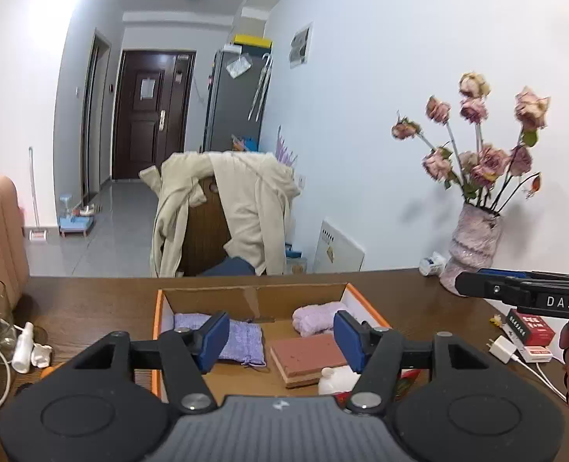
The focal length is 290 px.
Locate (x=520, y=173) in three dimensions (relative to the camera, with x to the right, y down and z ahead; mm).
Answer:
(515, -134, 470)

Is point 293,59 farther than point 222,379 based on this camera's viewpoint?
Yes

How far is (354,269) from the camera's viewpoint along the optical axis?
4.299 ft

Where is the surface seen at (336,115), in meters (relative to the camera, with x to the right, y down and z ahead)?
(0.283, -0.634, 1.481)

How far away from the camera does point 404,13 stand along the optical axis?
892 mm

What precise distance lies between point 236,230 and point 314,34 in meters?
1.57

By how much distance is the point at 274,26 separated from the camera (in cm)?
254.6

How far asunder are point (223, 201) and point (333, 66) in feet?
3.56

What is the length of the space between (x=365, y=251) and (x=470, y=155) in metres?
0.68

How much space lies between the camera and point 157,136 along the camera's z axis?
4.03m

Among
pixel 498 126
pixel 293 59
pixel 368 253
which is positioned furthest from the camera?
pixel 293 59

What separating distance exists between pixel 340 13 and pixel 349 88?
0.58 m

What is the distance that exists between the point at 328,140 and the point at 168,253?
1071mm

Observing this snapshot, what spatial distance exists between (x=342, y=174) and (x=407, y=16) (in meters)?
0.86

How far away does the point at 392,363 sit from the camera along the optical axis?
7.5 centimetres

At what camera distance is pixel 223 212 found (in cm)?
106.6

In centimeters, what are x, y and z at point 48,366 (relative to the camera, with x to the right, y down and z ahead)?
(-32.4, 18.1, 26.5)

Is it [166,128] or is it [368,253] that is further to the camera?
[166,128]

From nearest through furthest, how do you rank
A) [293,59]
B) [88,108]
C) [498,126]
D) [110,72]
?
[498,126] → [293,59] → [88,108] → [110,72]

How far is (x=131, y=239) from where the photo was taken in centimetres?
229.5

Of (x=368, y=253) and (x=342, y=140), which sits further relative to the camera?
(x=342, y=140)

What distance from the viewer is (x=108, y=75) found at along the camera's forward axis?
3.04 metres

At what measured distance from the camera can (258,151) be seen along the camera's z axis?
2.90 m
